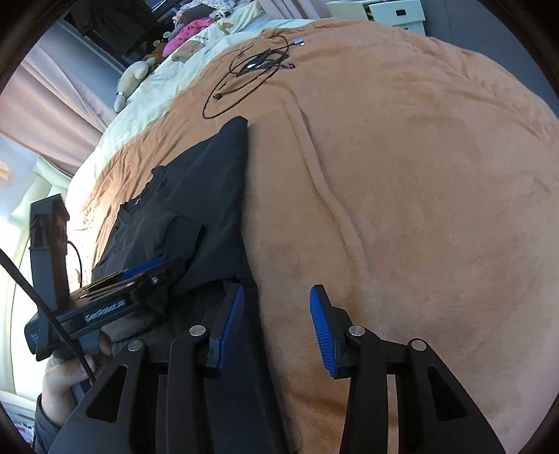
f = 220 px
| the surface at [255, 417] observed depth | 13 cm. |
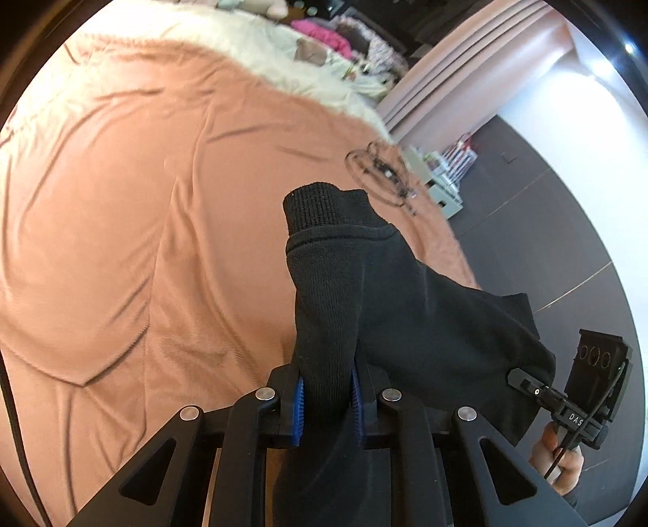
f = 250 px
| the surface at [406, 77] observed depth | 102 cm. |
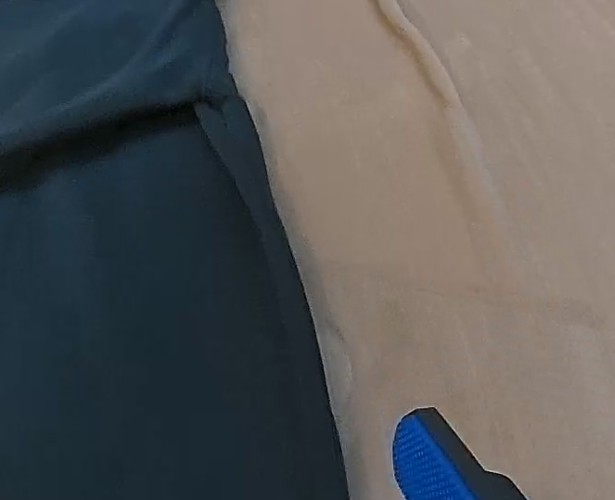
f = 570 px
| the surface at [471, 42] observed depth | 34 cm. |
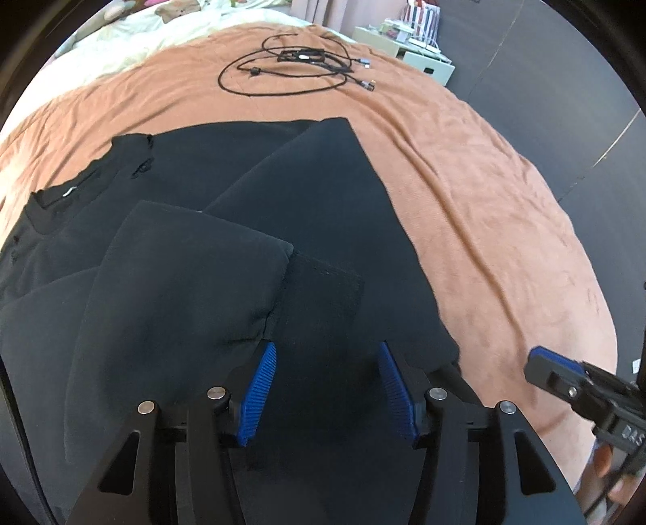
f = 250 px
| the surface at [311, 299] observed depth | 14 cm. |
